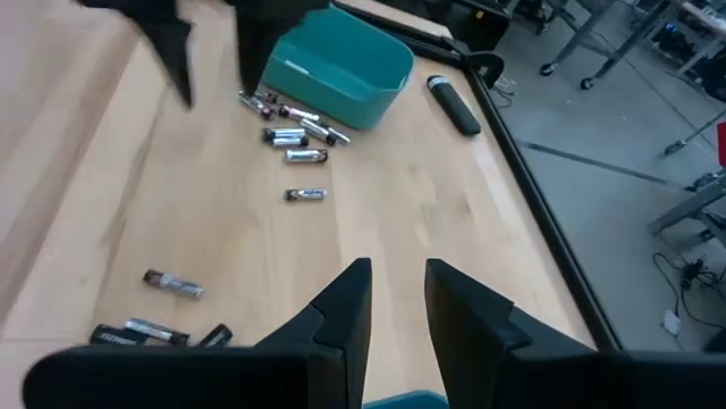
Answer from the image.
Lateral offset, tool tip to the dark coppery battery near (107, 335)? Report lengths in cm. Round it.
Left: 18 centimetres
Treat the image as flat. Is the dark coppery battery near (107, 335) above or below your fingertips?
Below
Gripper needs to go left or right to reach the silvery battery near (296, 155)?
Left
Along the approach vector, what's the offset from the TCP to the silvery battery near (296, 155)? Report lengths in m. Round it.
0.31 metres
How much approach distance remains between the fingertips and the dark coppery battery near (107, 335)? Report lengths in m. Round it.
0.10 metres
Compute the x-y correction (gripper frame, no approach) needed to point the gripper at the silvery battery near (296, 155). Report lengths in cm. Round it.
Left: 9 centimetres, down: 4 centimetres
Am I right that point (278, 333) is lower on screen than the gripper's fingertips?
Yes
